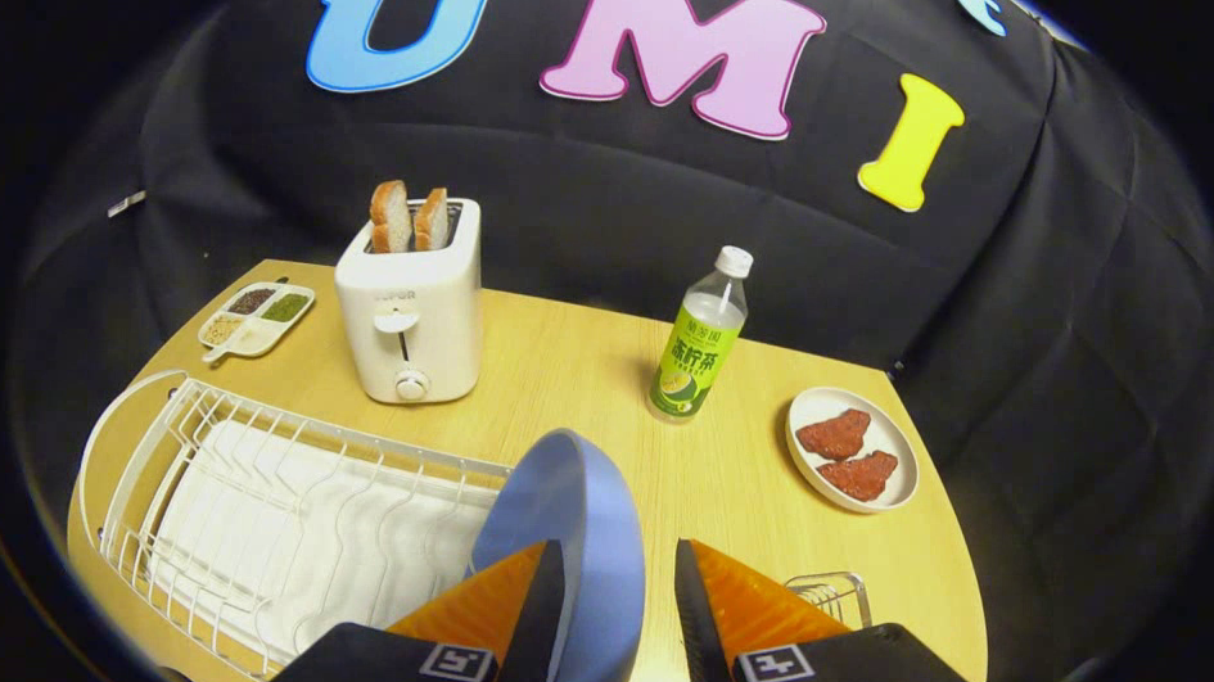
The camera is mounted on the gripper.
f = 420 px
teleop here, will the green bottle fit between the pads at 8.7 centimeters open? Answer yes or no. Yes.
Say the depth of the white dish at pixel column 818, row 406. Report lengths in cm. Approximately 48.5 centimeters.
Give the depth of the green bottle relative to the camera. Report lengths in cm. Approximately 34.1 centimeters.
